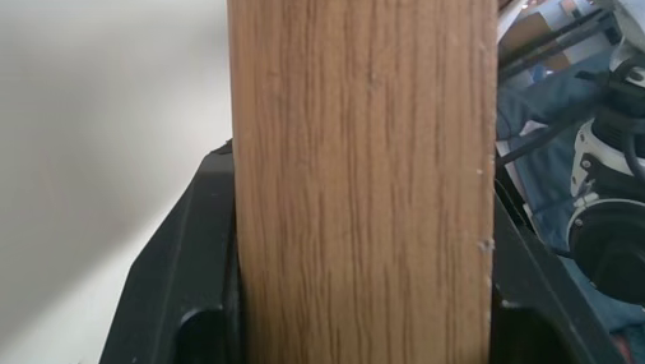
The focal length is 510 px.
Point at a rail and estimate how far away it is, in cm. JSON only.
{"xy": [360, 109], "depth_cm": 5.9}
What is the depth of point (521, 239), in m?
0.070
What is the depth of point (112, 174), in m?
0.212
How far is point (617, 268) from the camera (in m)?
0.279
